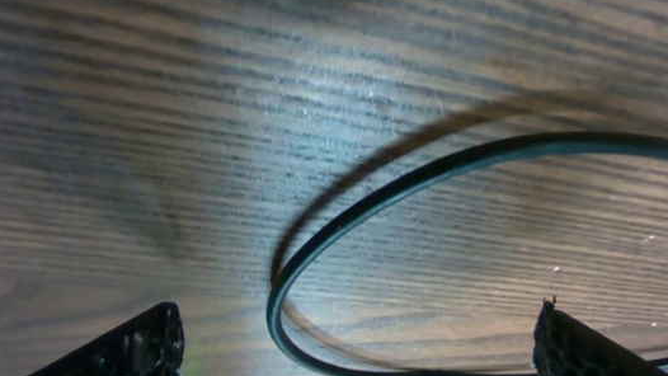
| Euclidean distance the spot at <339, 18> to the spot at <452, 250> (centimetres) | 7 |
| the spot at <339, 18> z distance from camera (centimetres) | 6 |
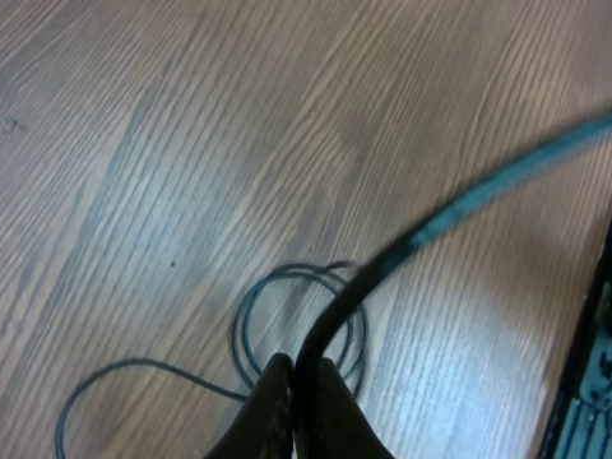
| Euclidean distance the spot at <356, 245> to the spot at <545, 316> (centimetres) | 22 |
| the spot at <217, 376> z distance from camera (centimetres) | 34 |
